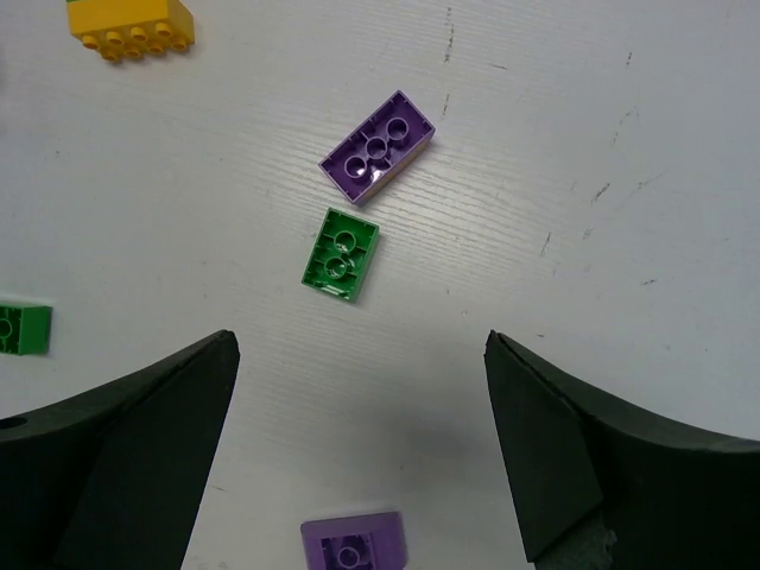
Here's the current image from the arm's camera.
During a left-to-right gripper sweep in the camera's view, is the yellow brick at pixel 130,25 reached before or after the gripper's present spot?
Answer:
before
To grab the yellow brick at pixel 130,25 from the side while staying clear of the green brick at pixel 342,254, approach from its right or left side, camera's view?
Answer:
left
